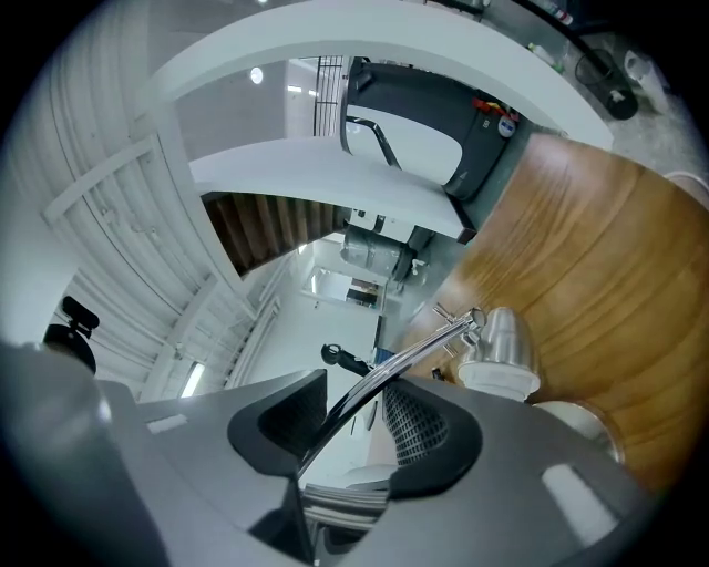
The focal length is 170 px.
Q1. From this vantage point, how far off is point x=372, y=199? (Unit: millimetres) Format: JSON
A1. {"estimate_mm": 937}

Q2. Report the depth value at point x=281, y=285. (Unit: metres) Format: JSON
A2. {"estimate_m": 3.289}

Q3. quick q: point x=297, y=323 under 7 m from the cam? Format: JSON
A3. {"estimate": true}

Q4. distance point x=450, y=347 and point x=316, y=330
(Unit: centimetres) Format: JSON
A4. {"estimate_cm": 306.1}

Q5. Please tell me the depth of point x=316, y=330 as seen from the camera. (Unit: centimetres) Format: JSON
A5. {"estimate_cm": 312.8}

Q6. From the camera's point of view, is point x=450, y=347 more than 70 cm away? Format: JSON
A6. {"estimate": false}

